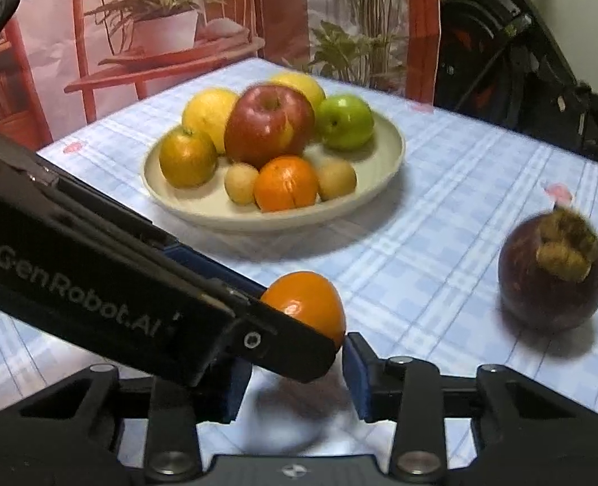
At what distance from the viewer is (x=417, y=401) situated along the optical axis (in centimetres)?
8.0

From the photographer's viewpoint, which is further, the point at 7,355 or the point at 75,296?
the point at 7,355

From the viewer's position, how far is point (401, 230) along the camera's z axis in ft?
0.84

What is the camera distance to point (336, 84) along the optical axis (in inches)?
18.97

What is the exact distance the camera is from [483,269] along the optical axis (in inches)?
8.86

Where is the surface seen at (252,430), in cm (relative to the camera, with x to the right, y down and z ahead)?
(-1.9, 7.7, 16.1)

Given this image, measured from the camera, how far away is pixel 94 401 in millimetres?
72

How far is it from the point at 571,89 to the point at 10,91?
3.685ft

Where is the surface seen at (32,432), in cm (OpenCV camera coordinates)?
(-4.5, 3.2, 5.6)

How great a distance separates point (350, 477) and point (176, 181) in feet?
0.89

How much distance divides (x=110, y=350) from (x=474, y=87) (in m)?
1.22

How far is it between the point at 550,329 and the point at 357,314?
9.7cm

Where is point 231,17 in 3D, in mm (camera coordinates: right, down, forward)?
(-146, -491, 817)

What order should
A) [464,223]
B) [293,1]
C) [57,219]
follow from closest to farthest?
[57,219] → [464,223] → [293,1]

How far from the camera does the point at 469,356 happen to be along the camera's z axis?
0.18 meters

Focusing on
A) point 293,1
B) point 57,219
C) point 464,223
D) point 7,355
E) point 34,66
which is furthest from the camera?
point 293,1

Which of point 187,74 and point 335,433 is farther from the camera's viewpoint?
point 187,74

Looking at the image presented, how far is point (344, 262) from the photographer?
23.8 cm

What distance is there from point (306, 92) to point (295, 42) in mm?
684

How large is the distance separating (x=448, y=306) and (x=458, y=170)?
14.3cm

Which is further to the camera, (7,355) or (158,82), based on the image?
(158,82)

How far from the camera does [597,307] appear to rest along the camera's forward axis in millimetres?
160

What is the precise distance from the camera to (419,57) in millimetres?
1037
